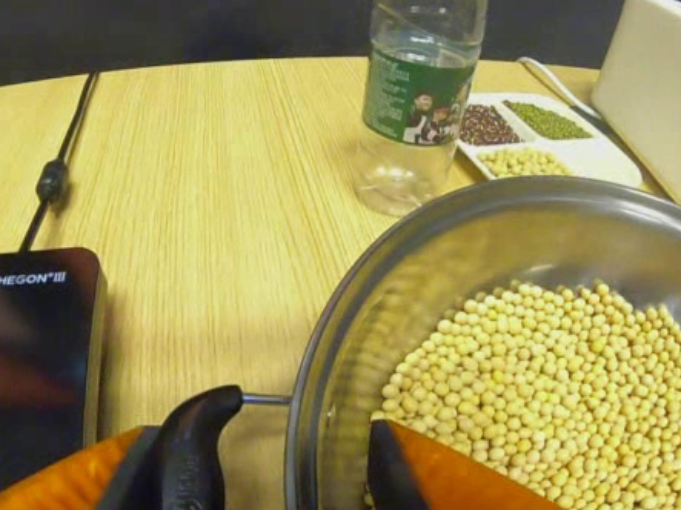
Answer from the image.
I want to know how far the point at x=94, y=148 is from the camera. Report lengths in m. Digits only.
0.345

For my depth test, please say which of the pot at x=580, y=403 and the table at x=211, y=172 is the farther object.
table

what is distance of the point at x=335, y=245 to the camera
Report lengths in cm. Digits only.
29.3

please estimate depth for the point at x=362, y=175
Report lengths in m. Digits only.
0.307

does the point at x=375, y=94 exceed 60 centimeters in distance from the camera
no

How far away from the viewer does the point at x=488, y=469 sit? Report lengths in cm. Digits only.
11.5

